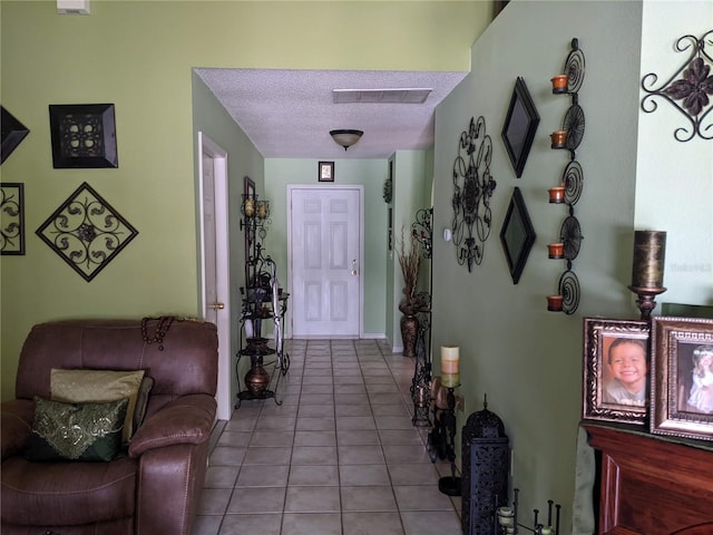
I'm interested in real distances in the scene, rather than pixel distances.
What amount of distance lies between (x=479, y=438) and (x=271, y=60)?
7.45 ft

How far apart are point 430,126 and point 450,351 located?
236 cm

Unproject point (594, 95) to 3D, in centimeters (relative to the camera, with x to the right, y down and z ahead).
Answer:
(76, -55, 164)

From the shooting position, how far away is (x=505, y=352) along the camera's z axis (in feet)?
7.89

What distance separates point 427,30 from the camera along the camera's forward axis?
116 inches

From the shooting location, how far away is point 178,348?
259cm

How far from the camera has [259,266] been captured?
6121 millimetres

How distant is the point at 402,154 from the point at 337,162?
113cm

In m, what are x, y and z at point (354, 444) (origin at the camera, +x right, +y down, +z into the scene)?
(-0.01, 1.22, 3.54)

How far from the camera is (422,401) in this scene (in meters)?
3.90

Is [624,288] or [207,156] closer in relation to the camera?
[624,288]

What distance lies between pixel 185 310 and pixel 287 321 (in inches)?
152

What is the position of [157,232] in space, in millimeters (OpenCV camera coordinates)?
(-1151, -203, 2971)

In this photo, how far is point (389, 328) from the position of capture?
6535 millimetres

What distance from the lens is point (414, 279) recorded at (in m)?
5.81

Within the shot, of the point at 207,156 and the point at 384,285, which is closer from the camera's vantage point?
the point at 207,156

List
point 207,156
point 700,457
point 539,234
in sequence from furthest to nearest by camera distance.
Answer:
point 207,156, point 539,234, point 700,457

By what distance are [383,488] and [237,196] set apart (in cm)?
268

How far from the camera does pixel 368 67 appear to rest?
293 cm

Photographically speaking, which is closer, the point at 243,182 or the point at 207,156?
the point at 207,156

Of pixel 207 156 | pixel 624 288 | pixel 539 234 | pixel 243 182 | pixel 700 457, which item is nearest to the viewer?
pixel 700 457

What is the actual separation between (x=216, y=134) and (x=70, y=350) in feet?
5.71

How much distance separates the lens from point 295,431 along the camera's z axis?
3.78 meters
